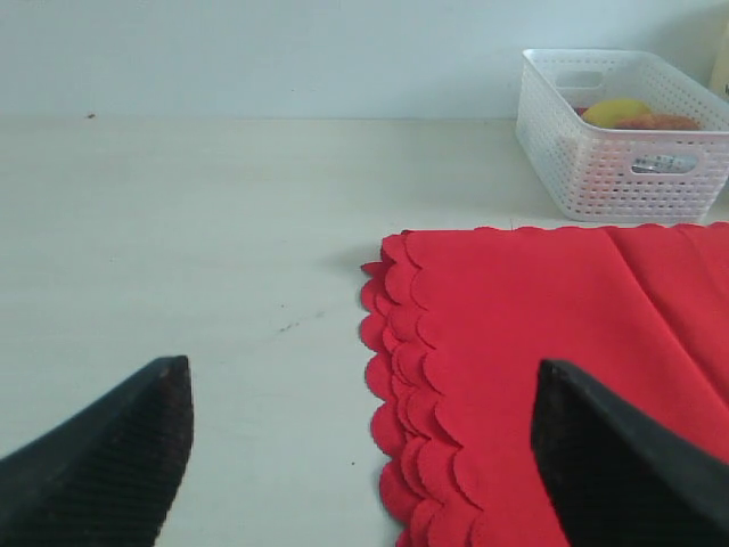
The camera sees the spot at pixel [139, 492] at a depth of 3.7 inches.
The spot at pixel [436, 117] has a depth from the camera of 26.1 inches.
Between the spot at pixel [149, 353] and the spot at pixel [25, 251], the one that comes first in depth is the spot at pixel [149, 353].
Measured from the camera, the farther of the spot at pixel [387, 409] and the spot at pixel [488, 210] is the spot at pixel [488, 210].
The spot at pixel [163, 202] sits 19.3 inches from the camera.
